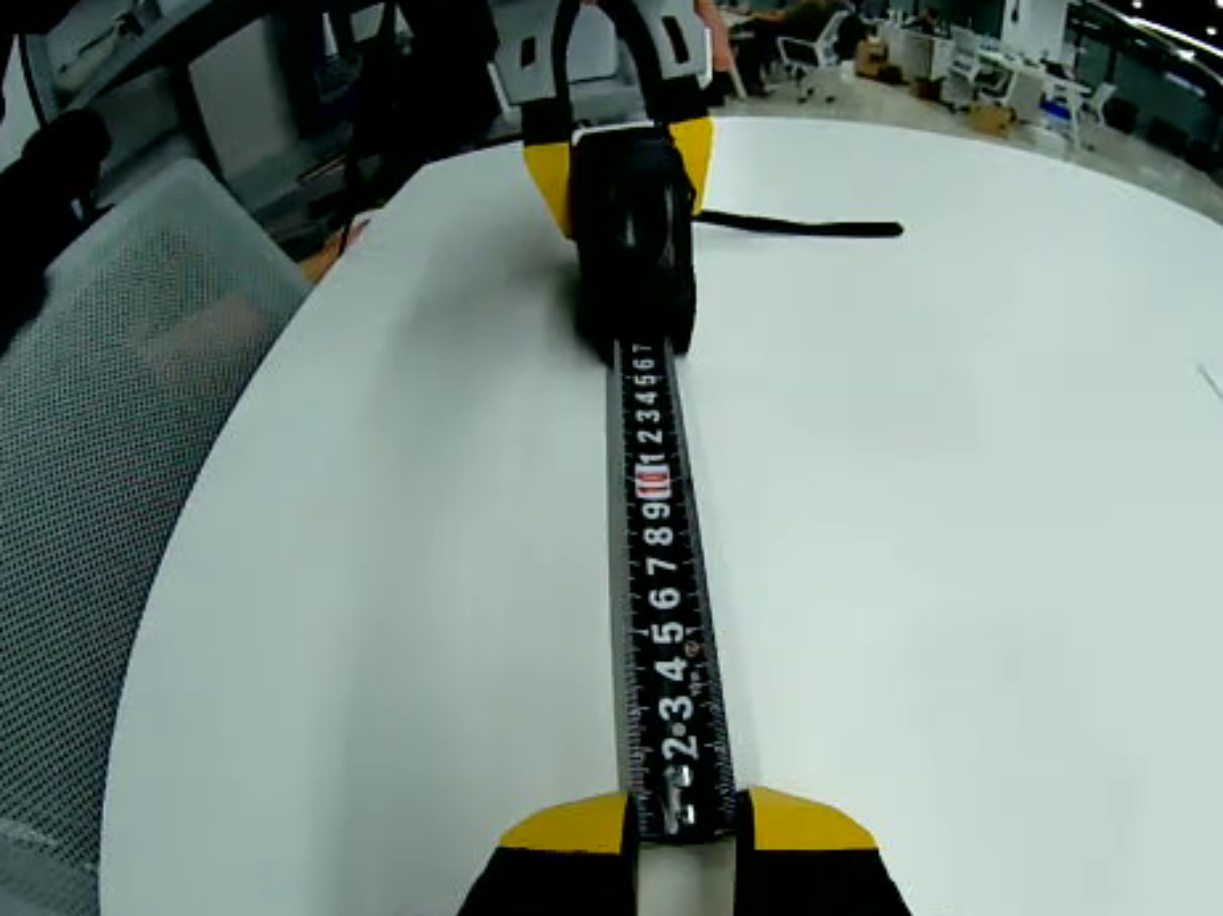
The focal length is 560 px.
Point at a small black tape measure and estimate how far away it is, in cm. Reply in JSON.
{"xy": [679, 777], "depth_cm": 11.9}
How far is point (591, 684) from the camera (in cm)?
14.7
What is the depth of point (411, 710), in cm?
14.1
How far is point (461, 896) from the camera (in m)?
0.111
